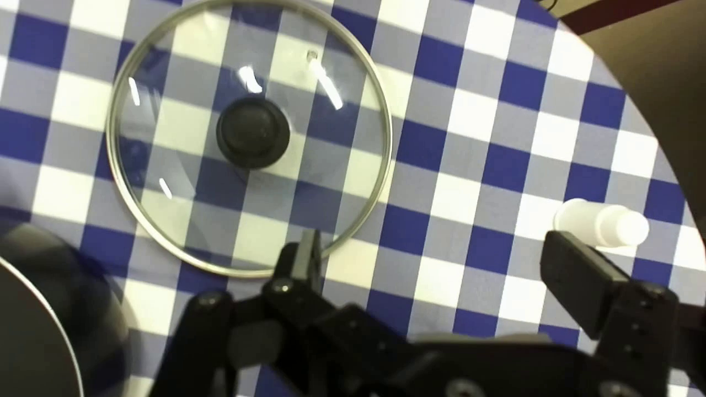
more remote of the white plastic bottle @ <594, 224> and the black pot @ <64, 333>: white plastic bottle
